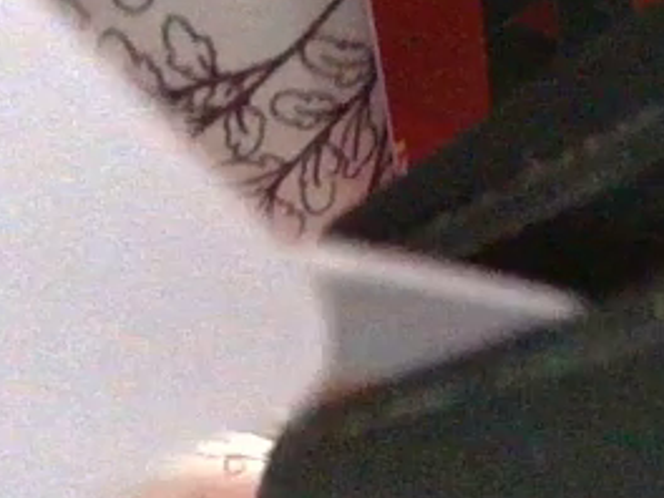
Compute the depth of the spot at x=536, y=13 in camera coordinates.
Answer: 6.7 centimeters
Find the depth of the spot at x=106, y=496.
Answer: 7.5 centimeters
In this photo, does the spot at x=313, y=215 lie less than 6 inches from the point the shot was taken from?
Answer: yes
